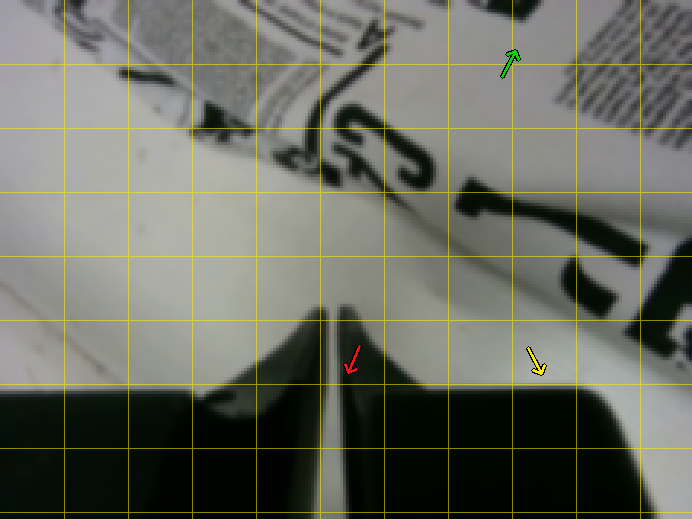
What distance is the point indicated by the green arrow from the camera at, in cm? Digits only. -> 13.1
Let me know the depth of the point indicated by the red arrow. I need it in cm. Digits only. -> 8.9
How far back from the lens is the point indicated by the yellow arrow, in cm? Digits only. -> 18.3
